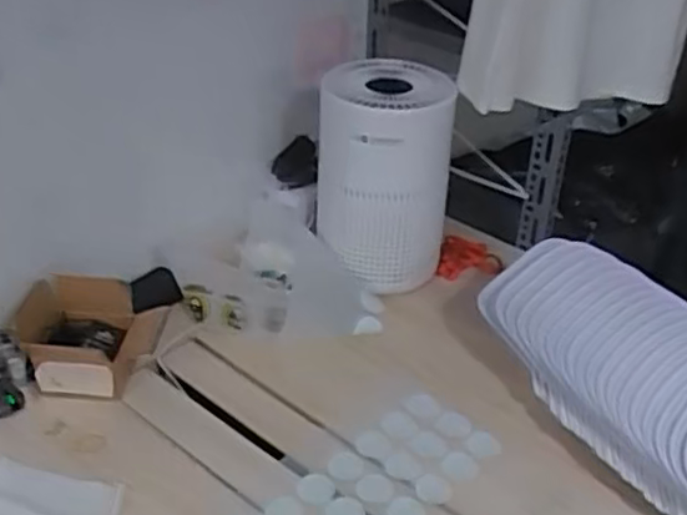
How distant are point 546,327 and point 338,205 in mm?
363

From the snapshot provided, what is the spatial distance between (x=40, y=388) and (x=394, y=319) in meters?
0.49

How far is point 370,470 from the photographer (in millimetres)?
951

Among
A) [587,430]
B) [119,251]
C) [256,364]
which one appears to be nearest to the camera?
[587,430]

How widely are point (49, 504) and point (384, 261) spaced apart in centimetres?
56.9

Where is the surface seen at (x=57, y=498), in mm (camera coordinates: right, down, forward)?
(-318, 268, 902)

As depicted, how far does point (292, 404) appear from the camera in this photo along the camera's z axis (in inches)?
40.85

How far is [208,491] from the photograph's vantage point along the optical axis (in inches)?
35.66

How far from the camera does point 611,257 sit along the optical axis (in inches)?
39.73

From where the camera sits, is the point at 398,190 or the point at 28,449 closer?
the point at 28,449

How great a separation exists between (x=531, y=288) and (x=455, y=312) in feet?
0.60

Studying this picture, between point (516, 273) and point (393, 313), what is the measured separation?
200 mm

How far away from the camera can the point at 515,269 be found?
1.09 m

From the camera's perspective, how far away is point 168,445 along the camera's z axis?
0.96 metres

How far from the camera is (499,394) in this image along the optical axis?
3.475ft

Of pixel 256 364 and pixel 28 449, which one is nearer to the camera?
pixel 28 449

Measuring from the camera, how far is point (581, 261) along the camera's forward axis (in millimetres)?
1031

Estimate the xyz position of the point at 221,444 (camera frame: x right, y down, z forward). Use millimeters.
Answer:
(-147, 225, 969)

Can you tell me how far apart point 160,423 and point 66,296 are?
0.23 meters

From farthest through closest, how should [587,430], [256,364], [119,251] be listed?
[119,251]
[256,364]
[587,430]

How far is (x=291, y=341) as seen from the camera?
3.740 ft

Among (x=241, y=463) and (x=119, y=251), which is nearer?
(x=241, y=463)

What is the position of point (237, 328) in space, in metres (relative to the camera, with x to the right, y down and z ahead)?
(-0.151, 0.101, 1.150)
